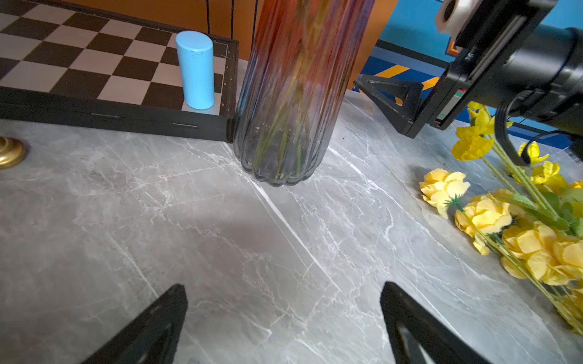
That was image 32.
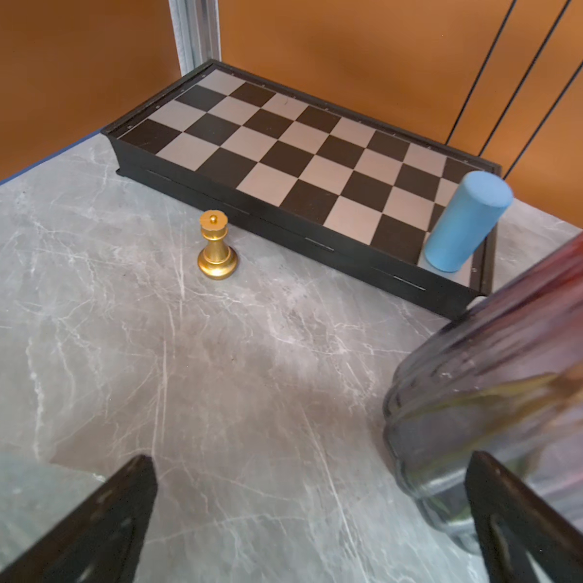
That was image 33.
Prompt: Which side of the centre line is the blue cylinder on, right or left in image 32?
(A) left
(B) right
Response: A

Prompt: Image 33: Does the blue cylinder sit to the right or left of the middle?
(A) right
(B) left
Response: A

